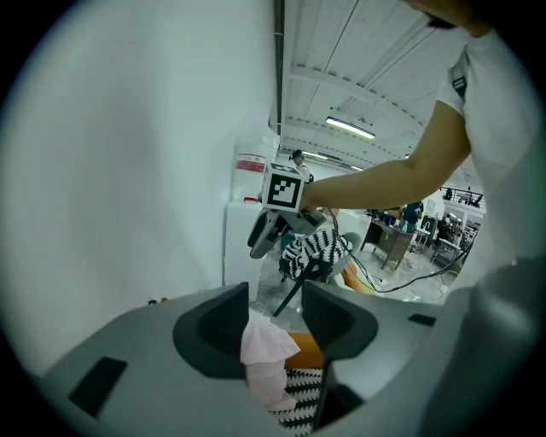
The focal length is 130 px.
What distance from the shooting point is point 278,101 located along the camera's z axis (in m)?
2.181

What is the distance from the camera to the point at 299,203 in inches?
8.68

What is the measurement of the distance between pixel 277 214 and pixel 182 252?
17.32 inches

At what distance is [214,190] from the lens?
0.645 meters

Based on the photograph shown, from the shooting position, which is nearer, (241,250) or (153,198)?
(153,198)

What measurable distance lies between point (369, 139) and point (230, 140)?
158.63 inches

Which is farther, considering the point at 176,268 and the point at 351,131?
the point at 351,131

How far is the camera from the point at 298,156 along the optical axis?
210.2 centimetres

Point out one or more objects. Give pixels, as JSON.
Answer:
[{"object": "cloth", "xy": [266, 359]}]

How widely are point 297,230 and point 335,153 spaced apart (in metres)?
5.654

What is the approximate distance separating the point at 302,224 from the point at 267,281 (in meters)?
1.532

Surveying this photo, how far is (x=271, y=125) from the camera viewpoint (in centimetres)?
286.3

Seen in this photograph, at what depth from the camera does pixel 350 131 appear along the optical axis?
2785 mm

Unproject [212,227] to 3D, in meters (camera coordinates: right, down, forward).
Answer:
(-0.344, 0.051, 0.700)

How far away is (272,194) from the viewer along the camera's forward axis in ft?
0.684

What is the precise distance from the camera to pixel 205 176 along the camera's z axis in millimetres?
524

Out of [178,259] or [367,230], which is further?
[367,230]

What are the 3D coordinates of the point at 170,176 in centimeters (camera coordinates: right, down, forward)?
(-31.2, -12.9, 32.1)
